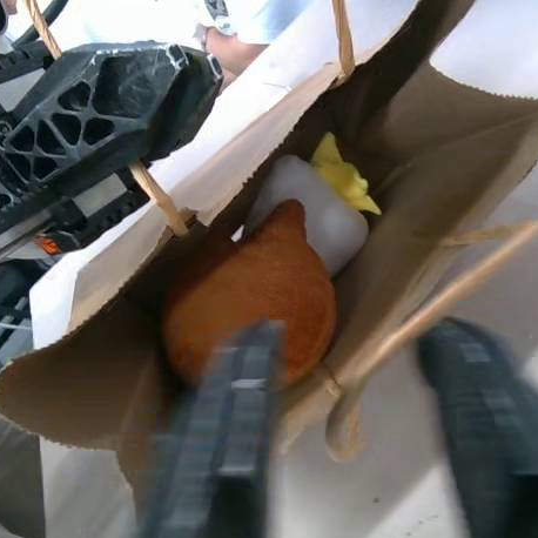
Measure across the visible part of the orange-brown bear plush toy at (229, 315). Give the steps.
Actual size ≈ 6.4 cm
Edges: (165, 341), (329, 276)
Size in the image = √((329 − 165)² + (341 − 276)²) = 176 px
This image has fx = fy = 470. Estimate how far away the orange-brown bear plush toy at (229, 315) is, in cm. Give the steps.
Distance = focal length × actual size / size in the image = 470 × 6.4 / 176 = 17.1 cm
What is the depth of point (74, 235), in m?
0.13
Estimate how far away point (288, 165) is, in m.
0.20
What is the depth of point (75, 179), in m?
0.12
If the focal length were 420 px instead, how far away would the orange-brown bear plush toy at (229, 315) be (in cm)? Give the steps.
Distance = focal length × actual size / size in the image = 420 × 6.4 / 176 = 15.3 cm
